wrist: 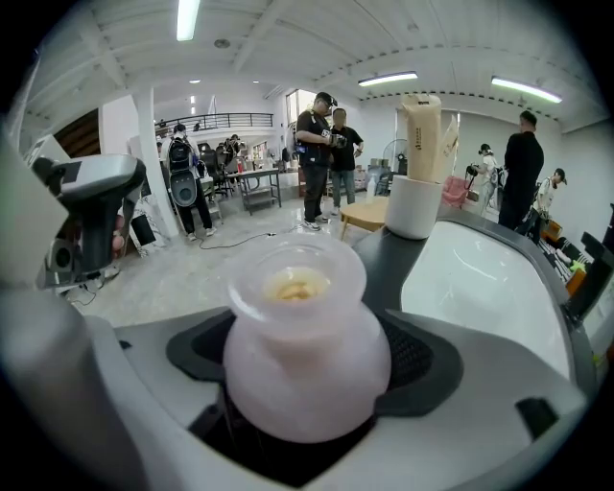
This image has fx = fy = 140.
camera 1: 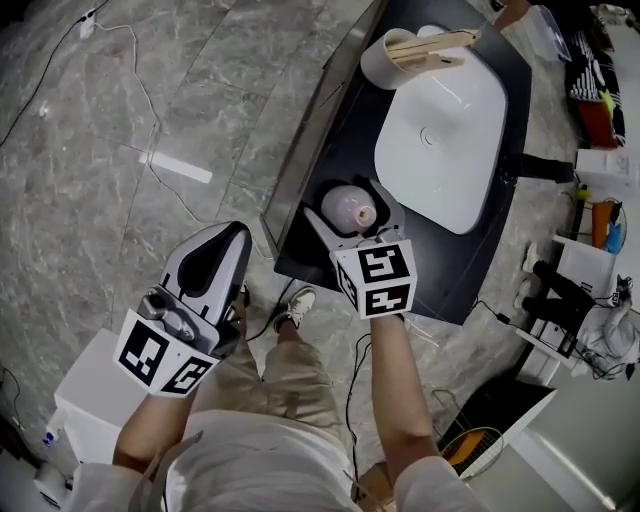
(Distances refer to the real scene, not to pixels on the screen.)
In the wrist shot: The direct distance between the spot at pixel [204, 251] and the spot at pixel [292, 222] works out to 1.34 m.
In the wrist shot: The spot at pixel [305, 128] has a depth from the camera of 1.37 m.
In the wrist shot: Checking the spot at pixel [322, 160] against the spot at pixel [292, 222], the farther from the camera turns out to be the spot at pixel [292, 222].
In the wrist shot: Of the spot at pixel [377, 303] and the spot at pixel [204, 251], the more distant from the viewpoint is the spot at pixel [204, 251].
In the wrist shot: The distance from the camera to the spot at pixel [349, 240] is 1.70 m.
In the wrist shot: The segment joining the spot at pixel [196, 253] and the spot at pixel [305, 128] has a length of 2.02 m.
